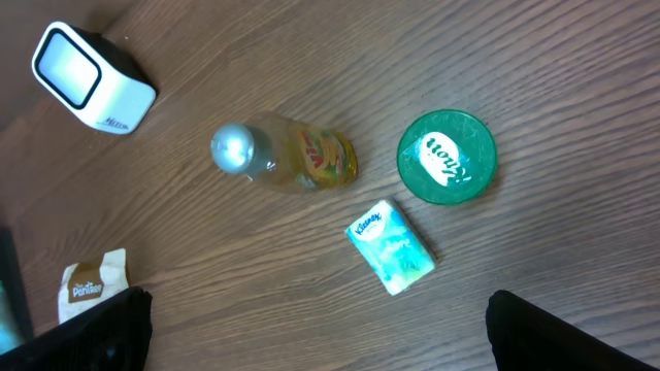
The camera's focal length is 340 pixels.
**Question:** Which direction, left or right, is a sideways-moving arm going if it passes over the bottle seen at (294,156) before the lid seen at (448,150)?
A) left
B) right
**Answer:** B

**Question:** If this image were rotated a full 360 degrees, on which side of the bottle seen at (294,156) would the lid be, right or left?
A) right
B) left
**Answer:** A

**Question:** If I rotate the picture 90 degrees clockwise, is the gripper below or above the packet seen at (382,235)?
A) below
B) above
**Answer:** B

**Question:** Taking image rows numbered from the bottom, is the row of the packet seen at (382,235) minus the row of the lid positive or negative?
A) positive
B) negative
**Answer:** B

